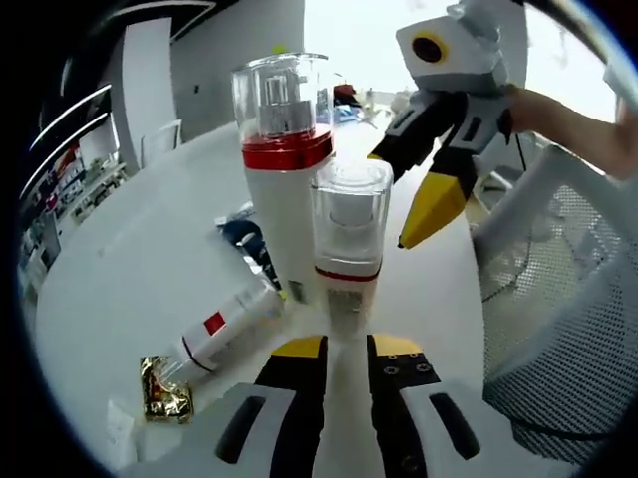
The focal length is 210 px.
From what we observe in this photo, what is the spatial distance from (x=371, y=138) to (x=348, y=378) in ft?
1.85

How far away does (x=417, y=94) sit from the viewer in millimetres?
144

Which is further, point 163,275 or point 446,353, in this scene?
point 163,275

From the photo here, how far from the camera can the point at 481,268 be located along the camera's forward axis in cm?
20.4

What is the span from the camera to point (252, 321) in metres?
0.13

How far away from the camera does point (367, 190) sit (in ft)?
0.22

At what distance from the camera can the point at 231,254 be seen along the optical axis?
0.21 metres

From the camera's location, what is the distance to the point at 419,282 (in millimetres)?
181

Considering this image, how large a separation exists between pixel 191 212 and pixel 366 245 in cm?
32.0

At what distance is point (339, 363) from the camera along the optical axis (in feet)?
0.43

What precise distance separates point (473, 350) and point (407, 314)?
0.217ft

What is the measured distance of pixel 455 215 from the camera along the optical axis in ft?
0.35

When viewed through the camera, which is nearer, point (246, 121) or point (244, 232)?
point (246, 121)

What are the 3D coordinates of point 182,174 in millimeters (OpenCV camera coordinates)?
(-405, -182, 413)

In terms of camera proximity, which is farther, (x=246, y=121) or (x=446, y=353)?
(x=446, y=353)

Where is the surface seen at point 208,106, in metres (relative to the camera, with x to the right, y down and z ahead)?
(-1.677, -1.784, 1.875)

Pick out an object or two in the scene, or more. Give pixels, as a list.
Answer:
- gold foil scrap (164, 386)

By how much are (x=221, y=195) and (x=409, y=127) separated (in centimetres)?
30.1
